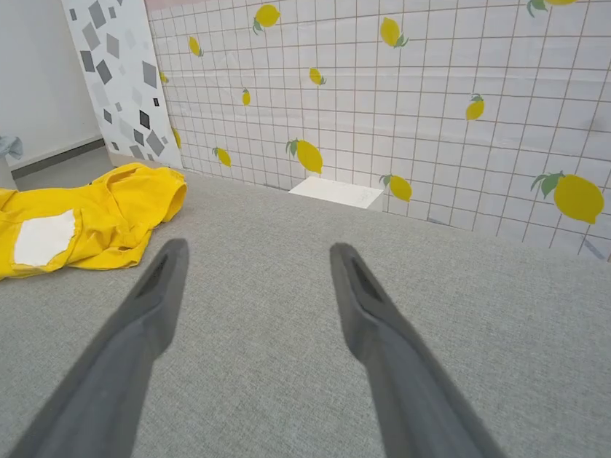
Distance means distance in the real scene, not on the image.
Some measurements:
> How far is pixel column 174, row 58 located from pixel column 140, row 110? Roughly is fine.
About 0.31m
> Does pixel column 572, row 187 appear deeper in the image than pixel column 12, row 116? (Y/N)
N
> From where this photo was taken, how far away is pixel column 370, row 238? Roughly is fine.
About 0.36m
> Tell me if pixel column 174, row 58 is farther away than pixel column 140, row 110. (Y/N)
N
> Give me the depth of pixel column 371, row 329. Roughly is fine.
About 0.08m
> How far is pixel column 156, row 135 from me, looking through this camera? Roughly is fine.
About 1.32m
